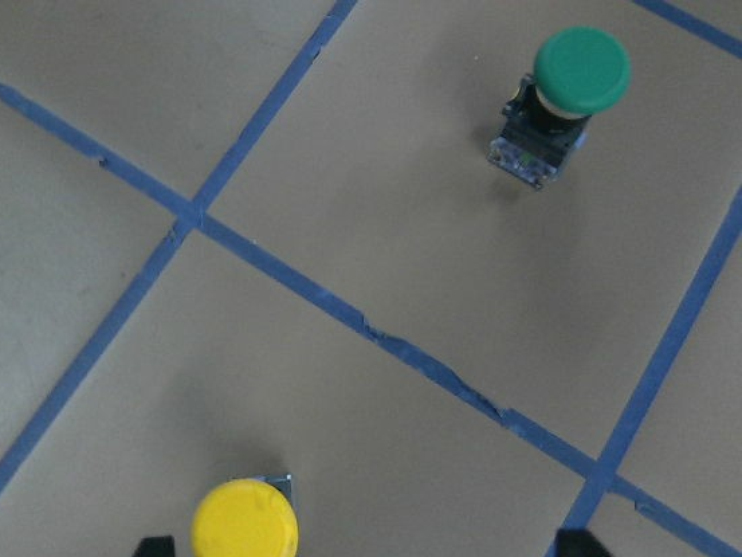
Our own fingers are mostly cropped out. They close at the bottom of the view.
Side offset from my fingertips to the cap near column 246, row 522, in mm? Left 36 mm
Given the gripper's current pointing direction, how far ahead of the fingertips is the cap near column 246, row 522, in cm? 6 cm
